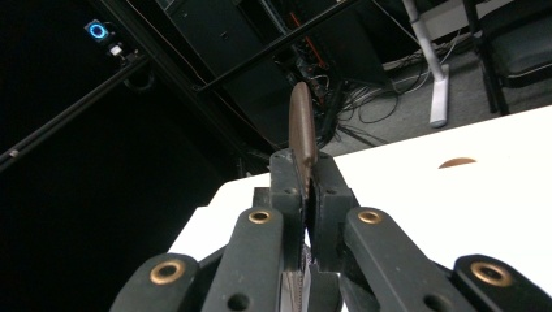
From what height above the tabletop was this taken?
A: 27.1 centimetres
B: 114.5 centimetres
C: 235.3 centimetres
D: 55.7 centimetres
A
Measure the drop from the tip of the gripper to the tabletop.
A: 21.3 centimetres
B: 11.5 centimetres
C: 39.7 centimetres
A
